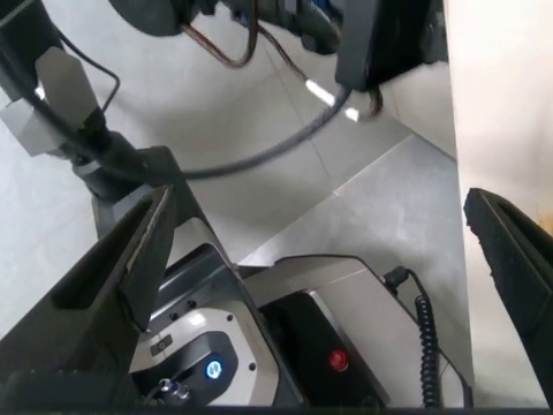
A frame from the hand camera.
Question: Looking at this photo, what's the depth of the spot at (121, 176)?
A. 26.1 centimetres
B. 51.3 centimetres
Answer: B

Question: Say the depth of the spot at (230, 395).
A. 77.0 centimetres
B. 36.2 centimetres
C. 163.8 centimetres
Answer: B

Question: I'd like the distance from the camera to the spot at (189, 250).
A. 23.2 centimetres
B. 44.2 centimetres
Answer: B

Question: how far is it the spot at (225, 278) to the spot at (326, 316)
A. 21.3 centimetres
B. 32.7 centimetres
Answer: A

Question: How far does the spot at (58, 122) lie from the point of view of this shot?
A. 21.3 centimetres
B. 42.3 centimetres
Answer: B

Question: The spot at (326, 316) is how far from the camera?
A. 105.5 centimetres
B. 57.2 centimetres
C. 31.0 centimetres
Answer: B

Question: how far is it the spot at (121, 176) to the spot at (217, 302)
A. 59.8 centimetres
B. 36.7 centimetres
C. 13.8 centimetres
D. 22.5 centimetres
Answer: D

